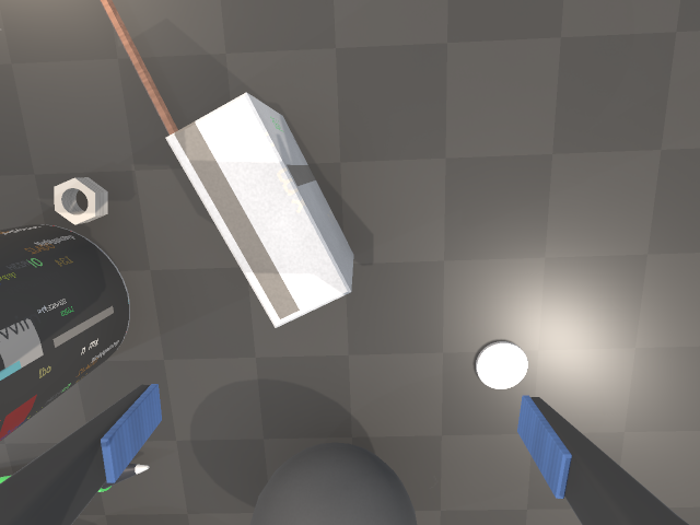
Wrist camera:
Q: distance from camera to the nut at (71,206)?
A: That's 16.6 centimeters.
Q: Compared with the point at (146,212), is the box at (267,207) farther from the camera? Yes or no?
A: no
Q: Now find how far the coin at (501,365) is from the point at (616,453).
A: roughly 7.3 centimeters
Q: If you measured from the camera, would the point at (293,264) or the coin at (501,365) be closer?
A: The point at (293,264) is in front.
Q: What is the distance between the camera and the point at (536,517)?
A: Roughly 19.9 centimeters.
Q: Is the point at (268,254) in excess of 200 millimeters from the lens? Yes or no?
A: no
